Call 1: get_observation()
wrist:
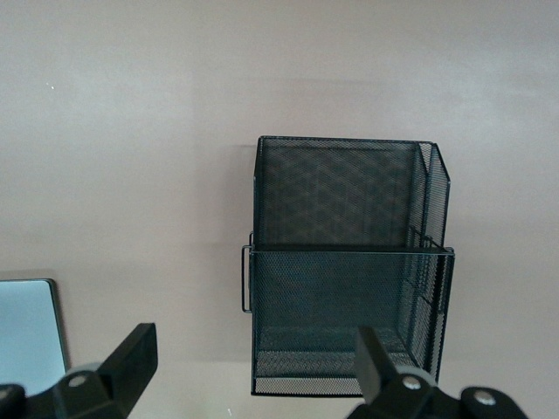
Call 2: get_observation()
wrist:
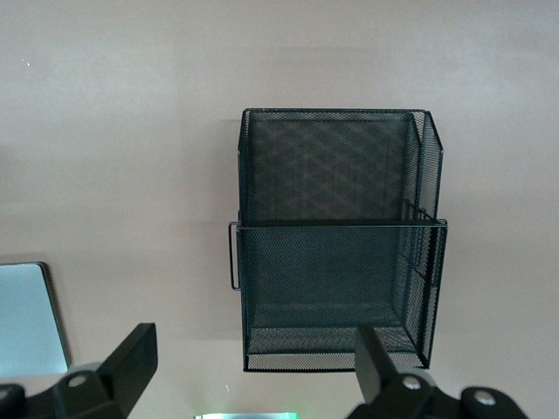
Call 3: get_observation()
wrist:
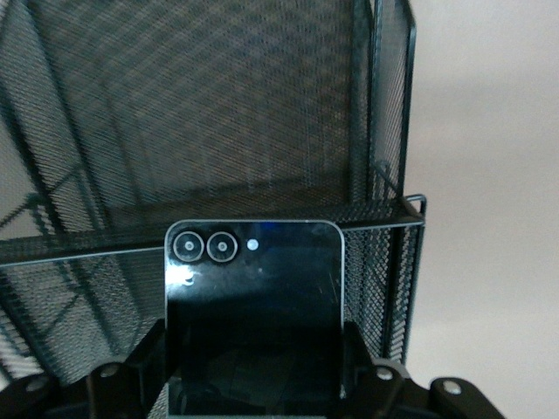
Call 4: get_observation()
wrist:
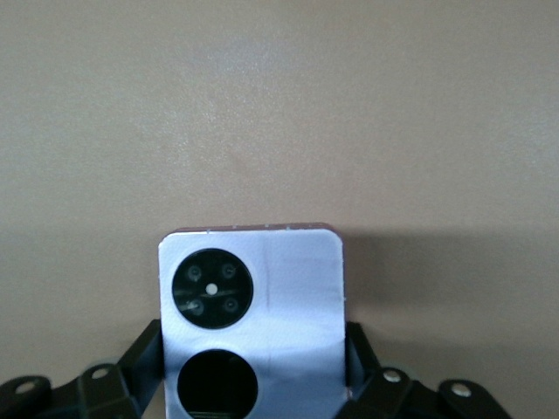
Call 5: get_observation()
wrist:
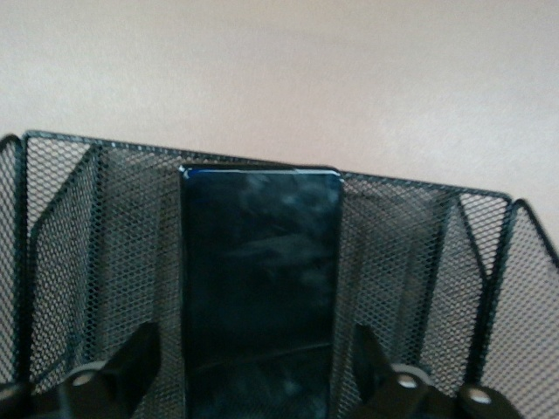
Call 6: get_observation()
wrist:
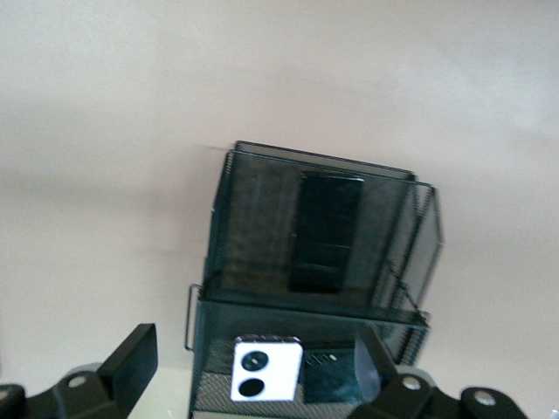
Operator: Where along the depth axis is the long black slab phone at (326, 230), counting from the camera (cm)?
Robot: The long black slab phone at (326, 230) sits about 47.8cm away.
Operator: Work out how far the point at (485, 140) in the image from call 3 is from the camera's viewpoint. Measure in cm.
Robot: It's about 31.3cm away.
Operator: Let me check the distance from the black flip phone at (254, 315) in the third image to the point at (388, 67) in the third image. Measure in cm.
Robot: My estimate is 15.1cm.
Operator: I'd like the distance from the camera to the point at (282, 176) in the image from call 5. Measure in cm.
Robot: 12.8cm from the camera.
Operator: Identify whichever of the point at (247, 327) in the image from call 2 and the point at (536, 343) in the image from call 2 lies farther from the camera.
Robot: It would be the point at (536, 343) in the image from call 2.
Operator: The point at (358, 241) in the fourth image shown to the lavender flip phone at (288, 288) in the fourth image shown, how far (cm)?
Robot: I get 4.1cm.
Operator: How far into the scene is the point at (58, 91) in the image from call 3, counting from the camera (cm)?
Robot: That's 26.5cm.
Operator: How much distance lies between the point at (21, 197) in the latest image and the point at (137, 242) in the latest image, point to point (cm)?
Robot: I'd say 16.1cm.
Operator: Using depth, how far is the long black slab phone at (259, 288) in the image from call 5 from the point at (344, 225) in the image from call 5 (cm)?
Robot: Just about 11.6cm.
